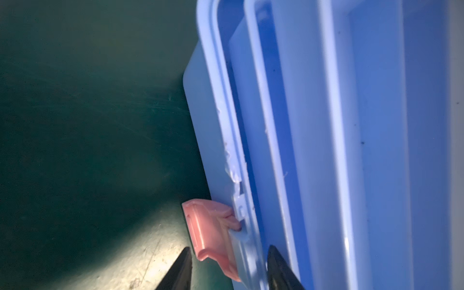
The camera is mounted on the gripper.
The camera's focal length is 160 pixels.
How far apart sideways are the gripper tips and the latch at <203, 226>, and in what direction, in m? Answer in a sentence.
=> The horizontal offset in the image from the tool tip to the latch at <203, 226> is 0.018 metres left.
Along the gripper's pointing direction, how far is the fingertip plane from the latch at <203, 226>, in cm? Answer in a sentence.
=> The approach-axis offset between the TCP and the latch at <203, 226> is 2.2 centimetres.
